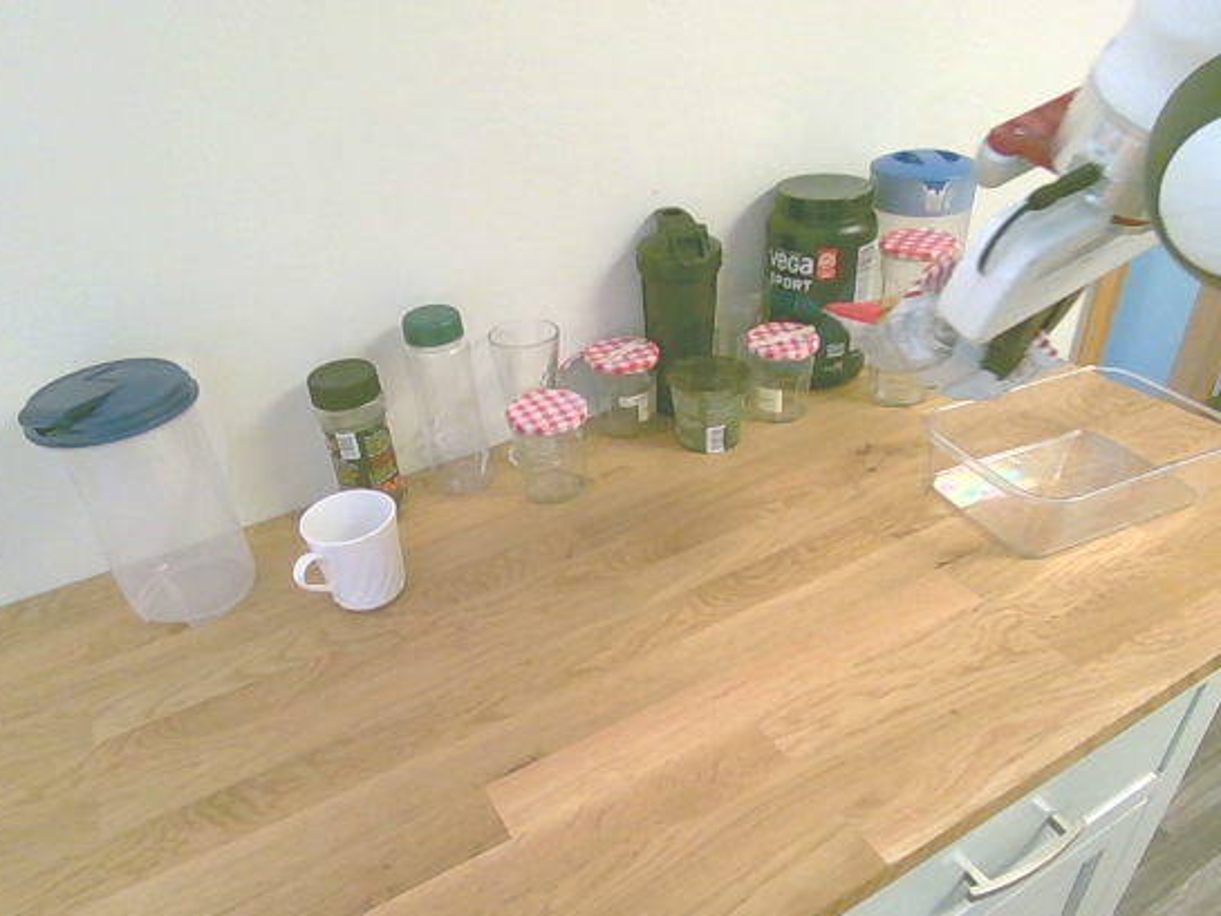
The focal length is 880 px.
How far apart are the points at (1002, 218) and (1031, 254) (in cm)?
2.6
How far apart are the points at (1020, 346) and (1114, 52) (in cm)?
20.2
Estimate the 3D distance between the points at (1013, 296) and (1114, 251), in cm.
9.5
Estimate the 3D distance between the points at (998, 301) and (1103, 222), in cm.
6.6
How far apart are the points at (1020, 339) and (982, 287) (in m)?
0.128
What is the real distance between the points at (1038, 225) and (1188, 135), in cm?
13.1
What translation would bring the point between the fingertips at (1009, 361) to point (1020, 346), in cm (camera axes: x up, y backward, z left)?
0.4, 3.3, 0.7
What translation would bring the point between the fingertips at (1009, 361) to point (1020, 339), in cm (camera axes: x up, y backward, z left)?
0.8, 3.8, 0.9
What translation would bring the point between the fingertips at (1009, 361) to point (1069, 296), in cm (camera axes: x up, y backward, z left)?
2.7, 7.4, -0.6
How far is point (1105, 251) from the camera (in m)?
0.519
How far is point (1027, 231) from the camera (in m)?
0.466
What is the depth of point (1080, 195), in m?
0.471
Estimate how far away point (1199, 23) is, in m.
0.391
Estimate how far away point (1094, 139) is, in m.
0.459
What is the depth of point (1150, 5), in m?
0.410
